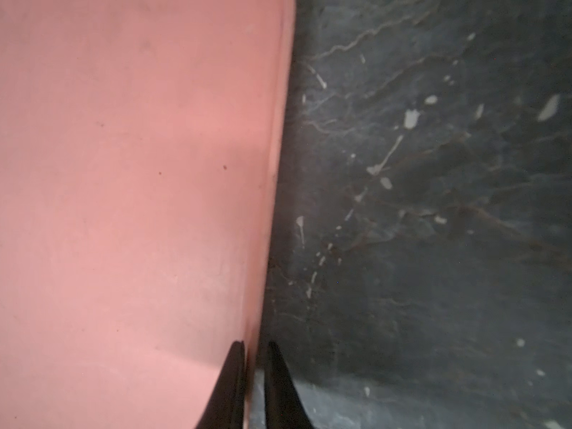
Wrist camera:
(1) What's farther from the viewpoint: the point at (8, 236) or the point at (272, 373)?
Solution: The point at (8, 236) is the more distant one.
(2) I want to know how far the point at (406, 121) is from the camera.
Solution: I'd say 3.3 inches.
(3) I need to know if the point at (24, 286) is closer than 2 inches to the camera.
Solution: No.
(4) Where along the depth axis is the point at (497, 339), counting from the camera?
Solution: I'd say 3.7 inches.
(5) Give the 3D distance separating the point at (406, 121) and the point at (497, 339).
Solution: About 3.1 inches.
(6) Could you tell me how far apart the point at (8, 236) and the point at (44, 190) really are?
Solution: It comes to 1.4 inches.
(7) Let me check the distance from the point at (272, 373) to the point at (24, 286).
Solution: Around 5.3 inches.
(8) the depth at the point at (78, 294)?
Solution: About 4.1 inches.
